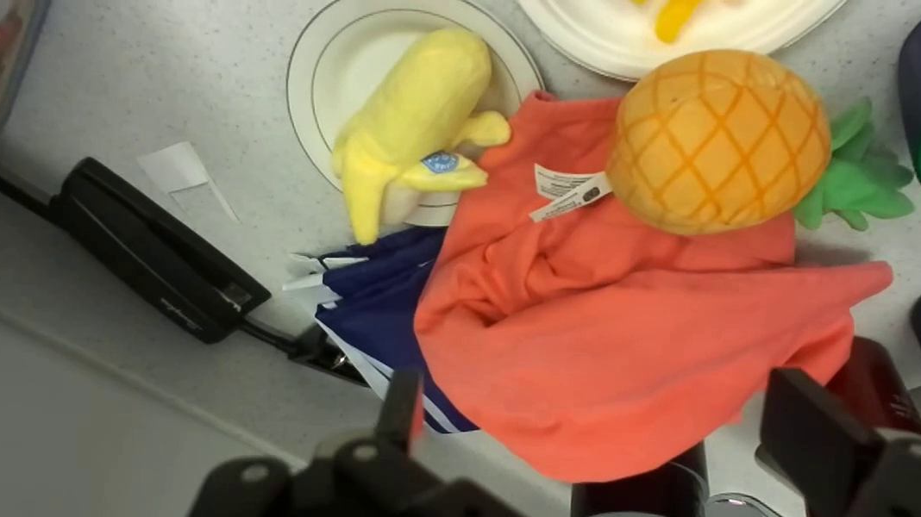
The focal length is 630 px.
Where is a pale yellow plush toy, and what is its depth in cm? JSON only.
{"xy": [420, 112], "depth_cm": 32.8}
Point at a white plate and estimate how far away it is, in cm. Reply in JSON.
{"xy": [602, 42], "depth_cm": 32.0}
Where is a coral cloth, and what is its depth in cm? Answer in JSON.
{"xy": [626, 379], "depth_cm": 39.1}
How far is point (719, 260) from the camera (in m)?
0.380
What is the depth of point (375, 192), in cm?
37.3
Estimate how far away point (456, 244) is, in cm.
41.3
